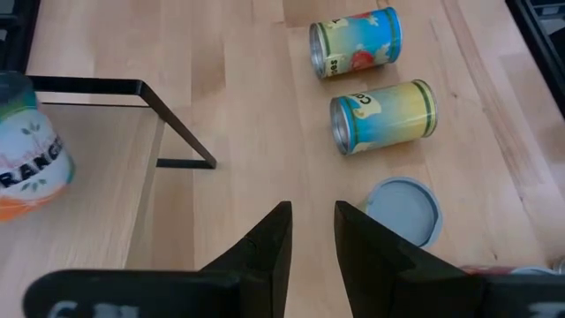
<question>Tell me the distance from the viewpoint to the upright can at (402, 210). (in millimetres)</question>
<answer>249 mm</answer>
<question>what depth is pixel (159, 15) at
(in millimetres)</question>
<answer>442 mm</answer>
<question>Tell me the distance from the camera to pixel (64, 162). (in millimetres)</question>
<answer>155 mm</answer>
<question>If you measured from the camera, would pixel (27, 58) or the yellow-labelled can at (383, 115) be closer?</question>
<answer>the yellow-labelled can at (383, 115)</answer>
